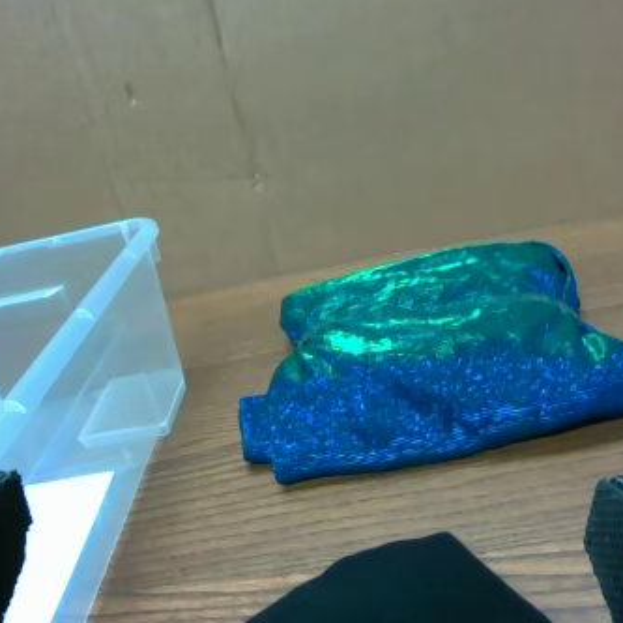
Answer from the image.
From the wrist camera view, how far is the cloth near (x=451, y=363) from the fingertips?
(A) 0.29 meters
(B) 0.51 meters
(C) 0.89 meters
A
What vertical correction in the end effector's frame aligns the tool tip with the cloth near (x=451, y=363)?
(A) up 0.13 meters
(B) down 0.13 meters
B
